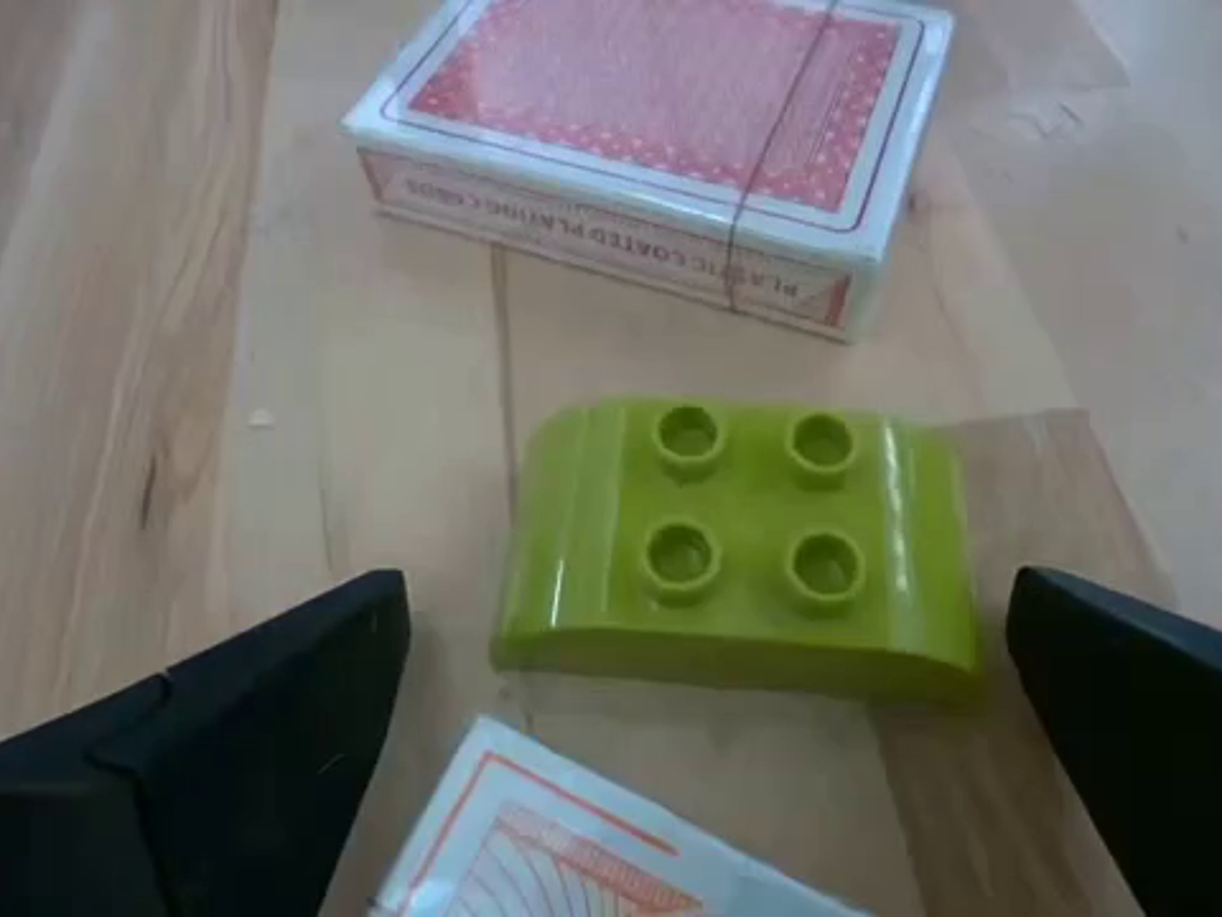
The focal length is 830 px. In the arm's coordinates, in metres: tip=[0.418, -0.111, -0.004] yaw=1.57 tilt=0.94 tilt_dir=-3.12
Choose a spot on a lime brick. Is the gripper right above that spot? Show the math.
Lime brick: at (734, 541)
Where the gripper would land: (723, 609)
Offset right in the image ≈ 0.001 m
Offset up in the image ≈ 0.002 m
Image right, in the arm's axes = (cos(yaw), sin(yaw)) = (cos(1.57), sin(1.57)) = (0.001, 1.000)
Image up, in the arm's axes = (-sin(yaw), cos(yaw)) = (-1.000, 0.001)
Move = offset right × image right + offset up × image up = 0.001 × (0.001, 1.000) + 0.002 × (-1.000, 0.001) = (-0.002, 0.001) m
New position = tip + move = (0.418, -0.111) + (-0.002, 0.001) = (0.416, -0.110) m
Distance to move = √((-0.002)² + 0.001²) = 0.002 m
Lined up (within 0.02 m)? 0.002 < 0.02, so yes
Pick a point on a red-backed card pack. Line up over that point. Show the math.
Red-backed card pack: at (655, 149)
Where the gripper would land: (723, 609)
Offset right in the image ≈ -0.008 m
Offset up in the image ≈ 0.073 m
Image right, in the arm's axes = (cos(yaw), sin(yaw)) = (cos(1.57), sin(1.57)) = (0.001, 1.000)
Image up, in the arm's axes = (-sin(yaw), cos(yaw)) = (-1.000, 0.001)
Move = offset right × image right + offset up × image up = -0.008 × (0.001, 1.000) + 0.073 × (-1.000, 0.001) = (-0.073, -0.008) m
New position = tip + move = (0.418, -0.111) + (-0.073, -0.008) = (0.345, -0.119) m
Distance to move = √((-0.073)² + (-0.008)²) = 0.073 m
Lined up to begin with (within 0.02 m)? 0.073 ≥ 0.02, so no
